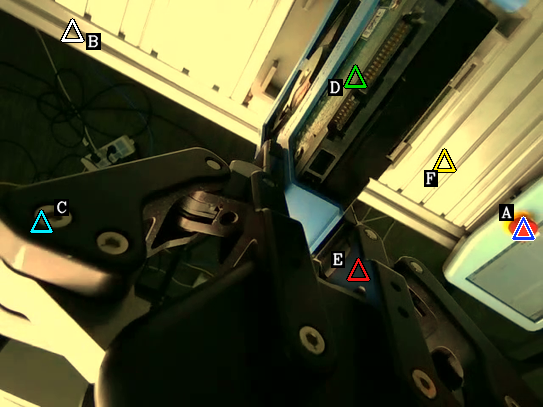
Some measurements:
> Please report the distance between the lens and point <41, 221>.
6.5 cm or so.
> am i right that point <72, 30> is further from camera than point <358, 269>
Yes
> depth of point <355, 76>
Depth: 12.1 cm.
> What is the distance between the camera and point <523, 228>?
It's 41.9 cm away.
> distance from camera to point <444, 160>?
Approximately 43.7 cm.
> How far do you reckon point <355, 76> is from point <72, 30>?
I get 39.4 cm.
